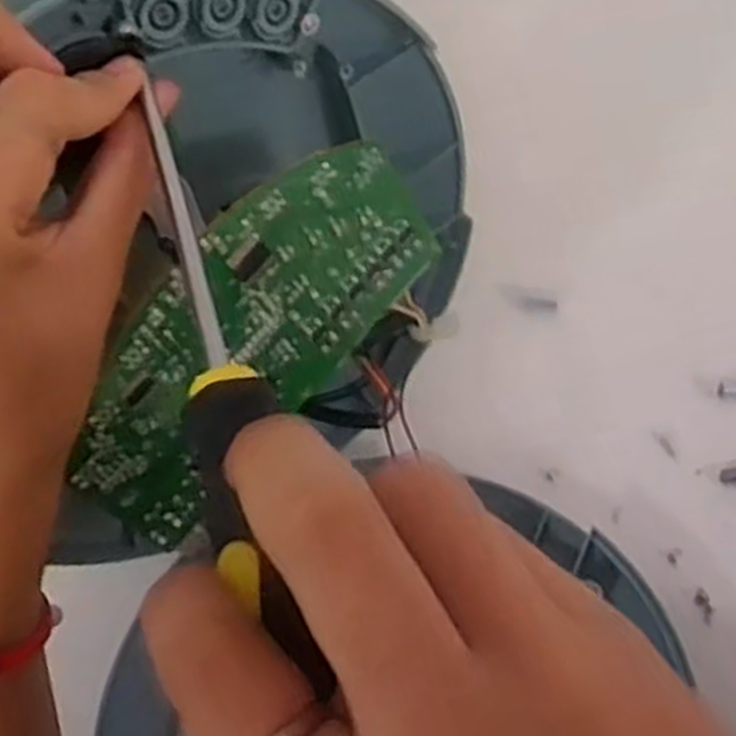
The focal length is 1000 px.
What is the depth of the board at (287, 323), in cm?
32.9
